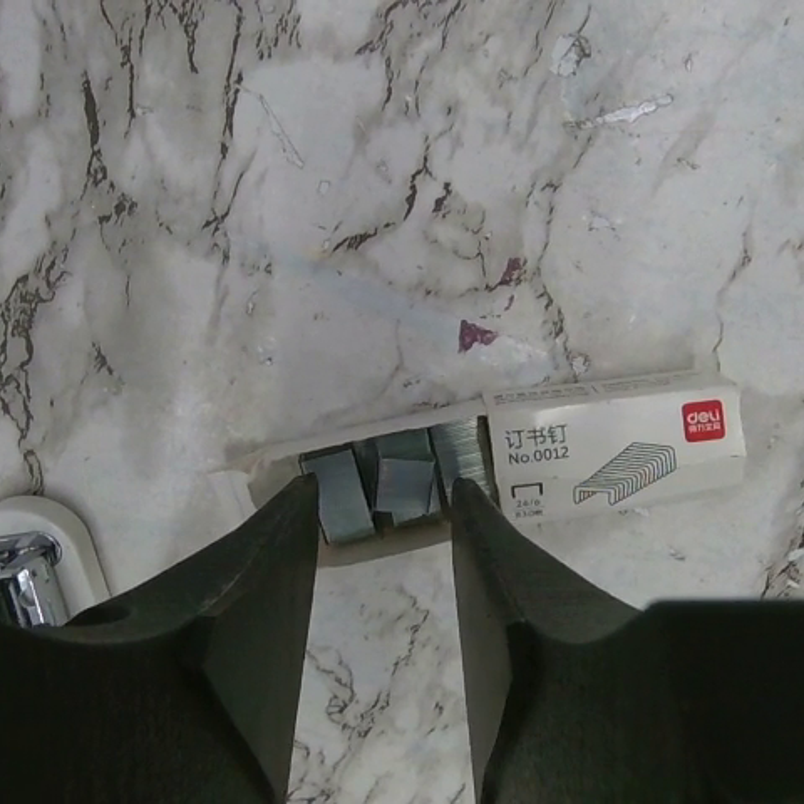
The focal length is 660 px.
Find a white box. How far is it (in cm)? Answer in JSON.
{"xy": [612, 444], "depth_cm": 14.2}
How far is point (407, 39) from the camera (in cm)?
13.3
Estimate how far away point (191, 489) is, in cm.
16.2
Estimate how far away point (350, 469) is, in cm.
15.5
